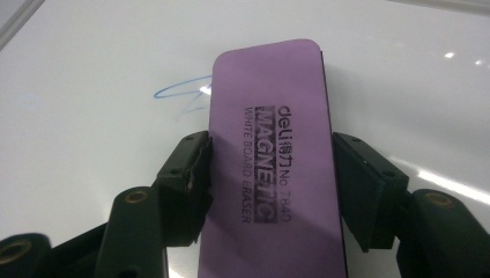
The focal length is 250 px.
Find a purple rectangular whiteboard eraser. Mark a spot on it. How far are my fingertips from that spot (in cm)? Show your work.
Where the fingertips would meet: at (264, 153), depth: about 11.2 cm
Purple rectangular whiteboard eraser: at (271, 235), depth: about 7.8 cm
Forward = object depth - fingertip depth = 7.8 - 11.2 = -3.4 cm
Right of the fingertips: about -0.1 cm
Down from the fingertips: about 2.3 cm
Distance = sqrt(forward^2 + right^2 + down^2) = sqrt((-3.4)^2 + (-0.1)^2 + 2.3^2) = 4.1 cm
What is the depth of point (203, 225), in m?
0.085
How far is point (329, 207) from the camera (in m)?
0.077
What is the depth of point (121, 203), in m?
0.062
